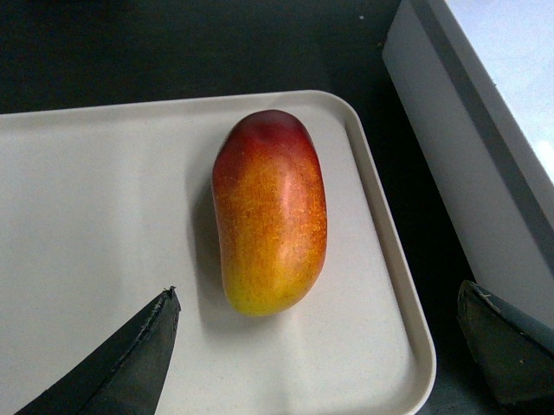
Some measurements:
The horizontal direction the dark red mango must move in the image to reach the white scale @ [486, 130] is right.
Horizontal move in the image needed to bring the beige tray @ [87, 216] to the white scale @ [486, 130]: right.
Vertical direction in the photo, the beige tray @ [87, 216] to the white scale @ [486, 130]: up.
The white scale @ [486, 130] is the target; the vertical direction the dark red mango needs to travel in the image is up.
